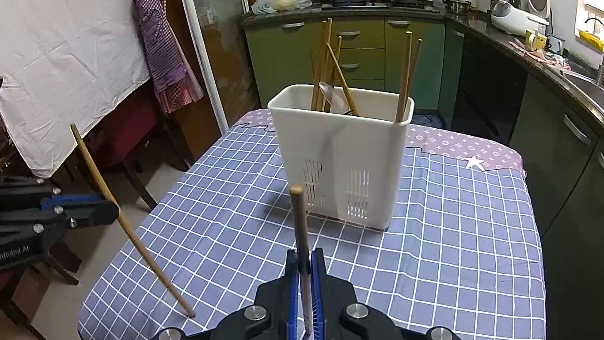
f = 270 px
1. is the white utensil holder thinner than 24 centimetres across
Yes
2. Camera distance of the white utensil holder? I need it in centimeters.
27 centimetres
